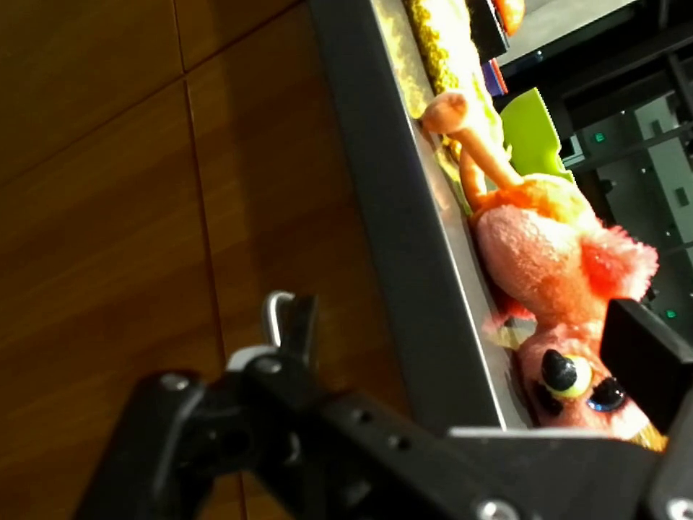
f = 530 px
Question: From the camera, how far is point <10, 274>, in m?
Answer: 0.452 m

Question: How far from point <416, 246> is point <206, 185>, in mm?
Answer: 170 mm

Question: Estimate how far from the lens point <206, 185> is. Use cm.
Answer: 36.7 cm

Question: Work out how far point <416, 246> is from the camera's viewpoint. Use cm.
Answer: 26.7 cm

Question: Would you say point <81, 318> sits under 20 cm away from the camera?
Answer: no

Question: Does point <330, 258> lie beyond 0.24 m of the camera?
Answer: yes

